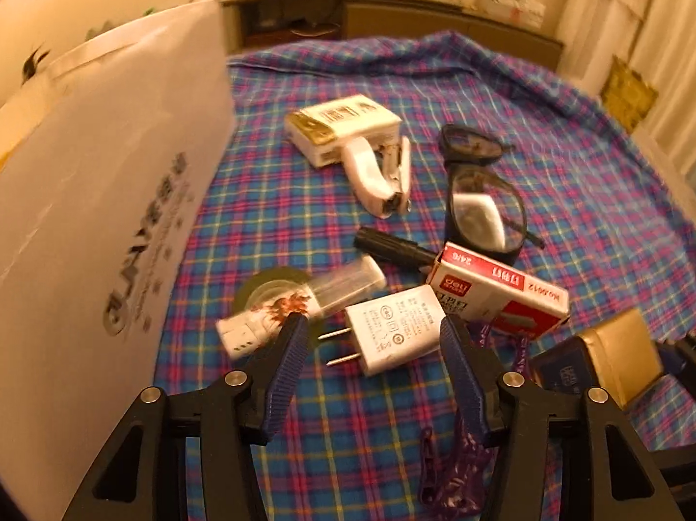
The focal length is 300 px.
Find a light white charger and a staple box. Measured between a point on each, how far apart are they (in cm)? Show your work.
Light white charger: pixel (397, 334), depth ≈ 12.2 cm
Staple box: pixel (498, 292), depth ≈ 12.6 cm
Offset in the image plane ≈ 4.8 cm
Depth offset = 12.6 - 12.2 = 0.4 cm
Distance = √(offset in the image plane² + depth offset²) = √(4.8² + 0.4²) = 4.8 cm
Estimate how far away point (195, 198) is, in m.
0.169
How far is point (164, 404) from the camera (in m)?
0.058
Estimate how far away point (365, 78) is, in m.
0.302
